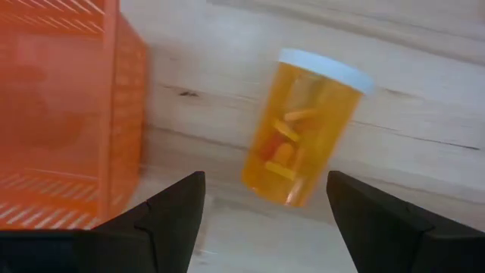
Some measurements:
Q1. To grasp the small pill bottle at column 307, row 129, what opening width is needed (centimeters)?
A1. 4.6

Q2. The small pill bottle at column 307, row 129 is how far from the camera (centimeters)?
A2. 13.4

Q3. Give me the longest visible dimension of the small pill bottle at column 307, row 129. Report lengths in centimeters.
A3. 8.4

